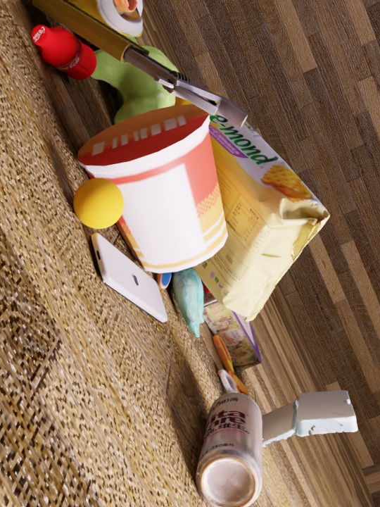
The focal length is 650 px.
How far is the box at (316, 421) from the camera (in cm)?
80.1
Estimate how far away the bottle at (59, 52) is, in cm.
62.2
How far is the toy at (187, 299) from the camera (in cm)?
74.0
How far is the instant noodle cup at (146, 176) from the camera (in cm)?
60.9
